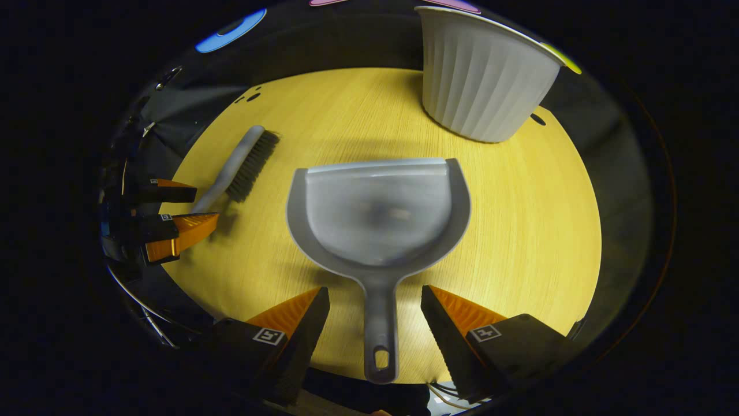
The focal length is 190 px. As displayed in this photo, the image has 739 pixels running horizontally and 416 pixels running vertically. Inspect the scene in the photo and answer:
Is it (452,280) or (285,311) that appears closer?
(285,311)

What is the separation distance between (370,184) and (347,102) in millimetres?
255

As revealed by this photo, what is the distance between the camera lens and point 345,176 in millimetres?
220

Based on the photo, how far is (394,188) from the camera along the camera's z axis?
0.712ft

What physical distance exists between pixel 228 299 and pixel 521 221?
0.503 metres

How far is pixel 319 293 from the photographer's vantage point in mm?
134

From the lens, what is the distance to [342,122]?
0.304 meters

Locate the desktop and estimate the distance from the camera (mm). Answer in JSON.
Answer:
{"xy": [519, 219], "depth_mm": 218}

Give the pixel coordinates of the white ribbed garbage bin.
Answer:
(482, 86)

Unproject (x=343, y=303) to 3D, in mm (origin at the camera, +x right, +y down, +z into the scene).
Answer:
(-34, 130, 207)

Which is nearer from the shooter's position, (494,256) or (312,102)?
(494,256)

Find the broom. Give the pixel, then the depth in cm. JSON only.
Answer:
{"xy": [242, 167], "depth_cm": 25.7}

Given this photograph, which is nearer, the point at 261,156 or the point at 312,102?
the point at 261,156

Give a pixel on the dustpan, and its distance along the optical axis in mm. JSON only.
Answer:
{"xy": [378, 214], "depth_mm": 216}

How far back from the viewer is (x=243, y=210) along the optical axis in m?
0.262

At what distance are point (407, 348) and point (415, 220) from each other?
0.194 m

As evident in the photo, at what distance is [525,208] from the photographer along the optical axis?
0.223 meters

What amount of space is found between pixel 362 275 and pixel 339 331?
121mm

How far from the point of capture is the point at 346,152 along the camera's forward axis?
0.280 m

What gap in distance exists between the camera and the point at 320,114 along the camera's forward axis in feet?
1.043

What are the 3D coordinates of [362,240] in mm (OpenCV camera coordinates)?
(-9, 36, 212)
